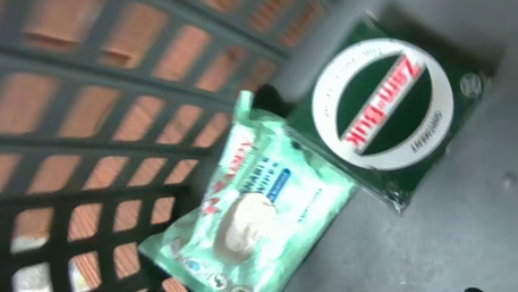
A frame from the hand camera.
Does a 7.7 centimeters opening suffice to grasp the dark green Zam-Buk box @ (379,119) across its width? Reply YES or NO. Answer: YES
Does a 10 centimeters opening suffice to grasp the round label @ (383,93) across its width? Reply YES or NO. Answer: YES
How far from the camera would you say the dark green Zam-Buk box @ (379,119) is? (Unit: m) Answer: 0.154
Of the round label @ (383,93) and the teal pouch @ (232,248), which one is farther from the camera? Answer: teal pouch
